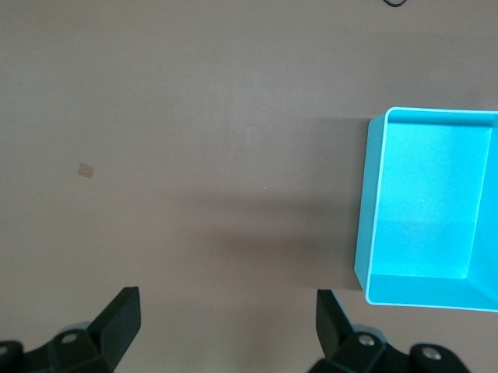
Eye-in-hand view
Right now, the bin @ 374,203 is 38.0cm from the gripper tips.
